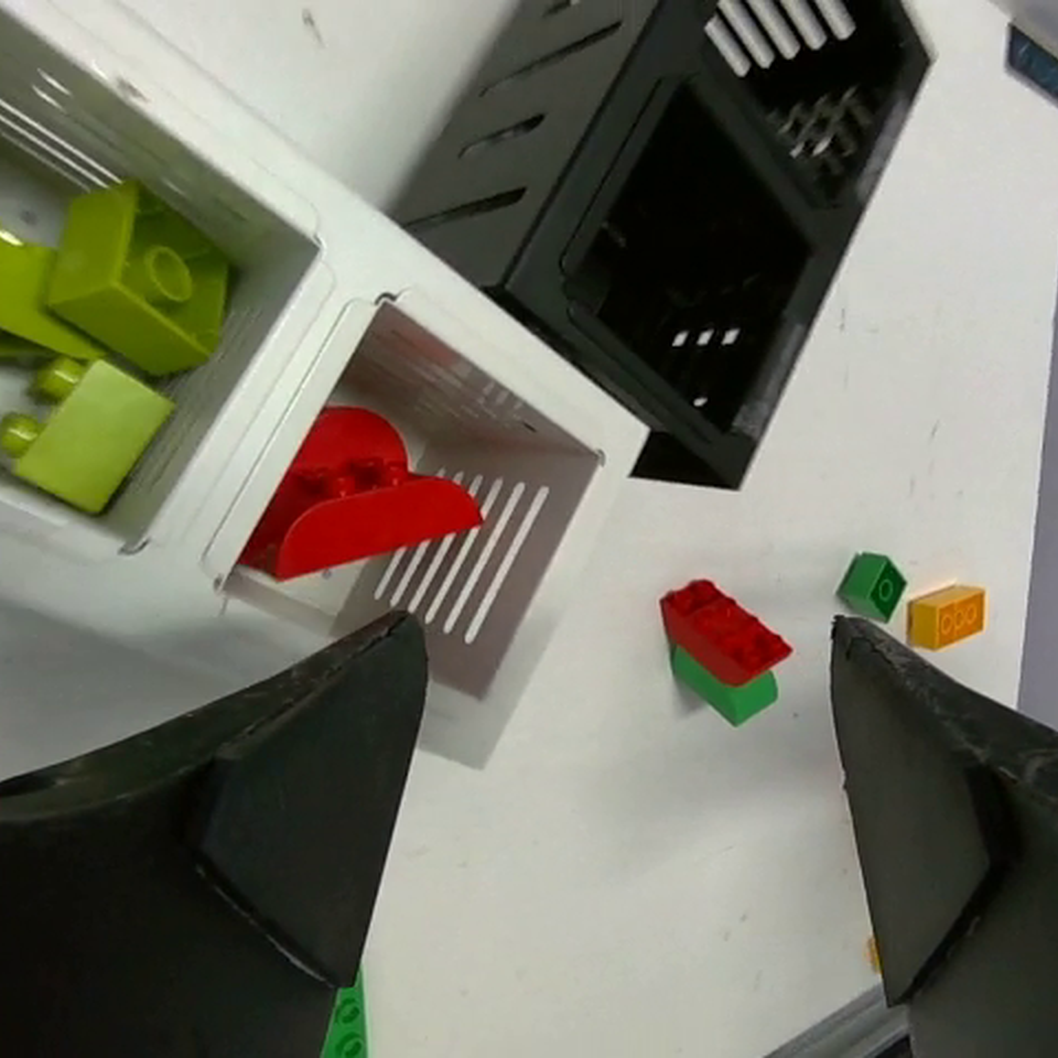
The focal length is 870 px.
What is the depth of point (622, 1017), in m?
0.464
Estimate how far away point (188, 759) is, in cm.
8.2
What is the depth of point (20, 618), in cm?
26.7
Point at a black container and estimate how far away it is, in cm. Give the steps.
Location: (651, 177)
Endpoints: (464, 100), (836, 267)
Span in pixels = √((836 − 464)² + (267 − 100)²) = 408 px
Physical span ≈ 14.5 cm
Distance = focal length × physical span ÷ span in pixels = 870 × 14.5 ÷ 408 = 30.9 cm
